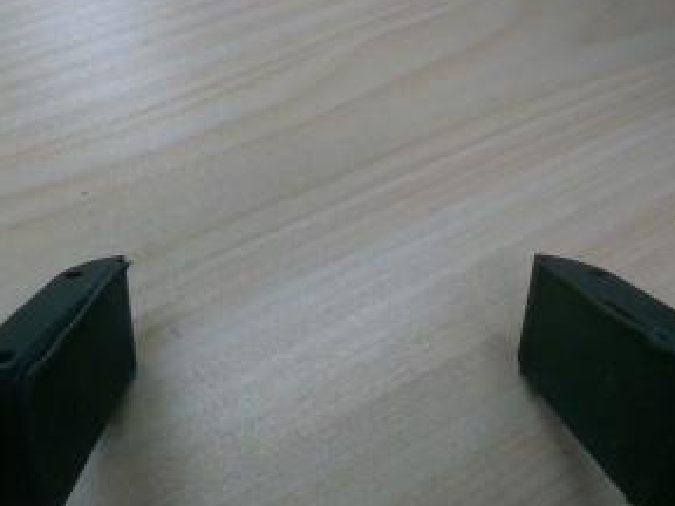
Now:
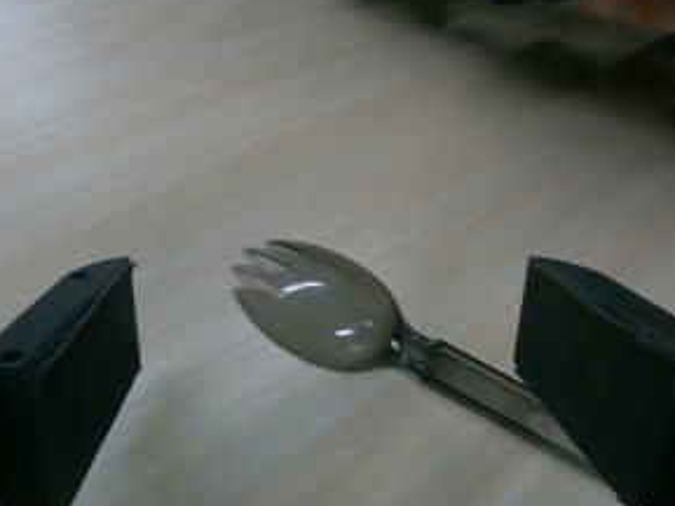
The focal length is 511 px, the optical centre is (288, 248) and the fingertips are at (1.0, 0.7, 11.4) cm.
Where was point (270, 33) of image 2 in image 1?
[660, 36]
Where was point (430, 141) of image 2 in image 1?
out of view
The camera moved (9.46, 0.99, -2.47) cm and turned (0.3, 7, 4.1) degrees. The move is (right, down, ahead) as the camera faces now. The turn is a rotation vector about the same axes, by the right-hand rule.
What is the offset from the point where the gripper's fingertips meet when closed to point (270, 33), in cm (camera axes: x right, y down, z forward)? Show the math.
Match in image 1: (660, 36)
Lens distortion: small
With the camera's turn undone = (660, 36) rotated by (-0.3, -7, -4.1) degrees = (557, 33)
Parallax in x = 557 - 270 = 287 px
Pixels from centre = 557 - 288 = 269 px
Depth = (focal length * move right - pixels from centre * move ahead) / parallax = (511 * 9.46 - 269 * (-2.47)) / 287 = (4834.06 - (-664.43)) / 287 = 5498.49 / 287 = 19.2 cm
Right of the camera = (x - centre x) * depth / focal length = (270 - 288) * 19.2 / 511 = -0.7 cm
Down from the camera = (y - centre y) * depth / focal length = (33 - 248) * 19.2 / 511 = -8.1 cm
Offset = (right, down, depth) - fingertips = (-0.7, -8.1, 19.2) - (1.0, 0.7, 11.4) = (-1.7, -8.8, 7.8) cm
Between the fingers? no
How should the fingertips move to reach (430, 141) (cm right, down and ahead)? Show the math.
Match in image 1: out of view, so can't triangulate
Depth by eye: about 16.9 cm
Right of the camera = (x - centre x) * depth / focal length = (430 - 288) * 16.9 / 511 = 4.7 cm
Down from the camera = (y - centre y) * depth / focal length = (141 - 248) * 16.9 / 511 = -3.5 cm
Offset = (right, down, depth) - fingertips = (4.7, -3.5, 16.9) - (1.0, 0.7, 11.4) = (3.7, -4.2, 5.5) cm
Between the fingers? no
